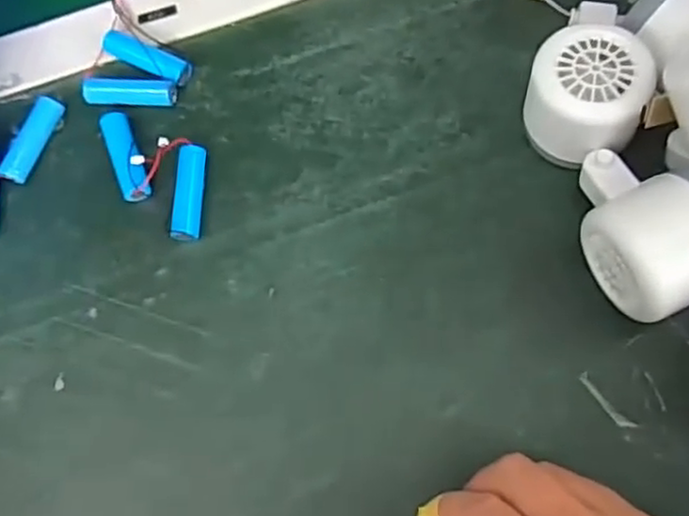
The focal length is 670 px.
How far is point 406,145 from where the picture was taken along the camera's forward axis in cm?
36.7

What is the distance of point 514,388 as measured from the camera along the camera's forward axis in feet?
1.067

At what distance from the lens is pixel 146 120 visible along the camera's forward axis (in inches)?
15.03

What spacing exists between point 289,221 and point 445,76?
0.123 m

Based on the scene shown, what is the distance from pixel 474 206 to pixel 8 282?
0.249 metres

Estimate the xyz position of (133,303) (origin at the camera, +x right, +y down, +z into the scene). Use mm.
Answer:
(-109, 23, 357)

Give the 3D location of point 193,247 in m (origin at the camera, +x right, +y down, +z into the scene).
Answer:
(-0.079, -0.006, 0.360)

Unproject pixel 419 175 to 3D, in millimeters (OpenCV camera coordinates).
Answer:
(41, -45, 361)

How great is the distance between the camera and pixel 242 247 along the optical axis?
358 millimetres

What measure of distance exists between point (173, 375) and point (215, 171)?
0.111 meters

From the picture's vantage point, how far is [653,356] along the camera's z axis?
12.59 inches

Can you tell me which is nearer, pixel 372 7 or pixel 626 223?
pixel 626 223

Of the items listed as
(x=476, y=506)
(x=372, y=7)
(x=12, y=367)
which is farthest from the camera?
(x=372, y=7)

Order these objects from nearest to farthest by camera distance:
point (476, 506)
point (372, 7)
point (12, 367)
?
point (476, 506) < point (12, 367) < point (372, 7)

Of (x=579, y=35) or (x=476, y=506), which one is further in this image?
(x=579, y=35)

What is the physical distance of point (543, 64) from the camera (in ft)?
1.040

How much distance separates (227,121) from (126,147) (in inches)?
2.19

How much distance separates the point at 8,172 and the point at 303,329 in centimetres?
18.3

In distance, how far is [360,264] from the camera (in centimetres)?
34.8

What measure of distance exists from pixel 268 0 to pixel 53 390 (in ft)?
0.812

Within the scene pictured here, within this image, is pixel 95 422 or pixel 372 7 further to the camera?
pixel 372 7

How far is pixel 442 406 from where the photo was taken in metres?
0.325

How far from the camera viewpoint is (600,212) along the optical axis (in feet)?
1.005
